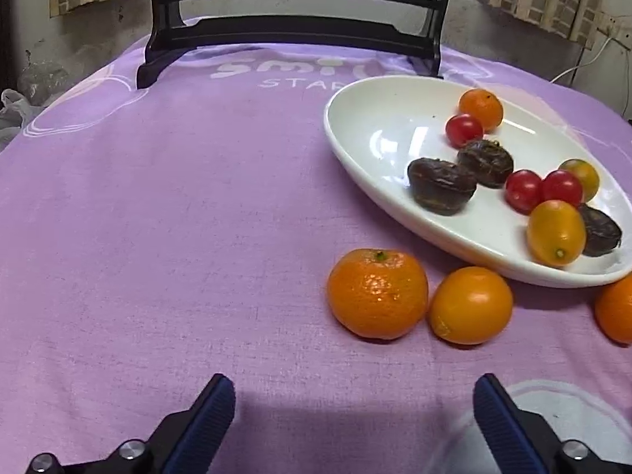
Query: Assuming grippers parked at each side edge of the image and the closer one picks things up, will the right gripper pick up the purple cloth at x=154, y=240?
Result: no
Query: If the left and right halves of the photo were swapped, would the part of the purple cloth at x=154, y=240 end up in the right half?
Result: yes
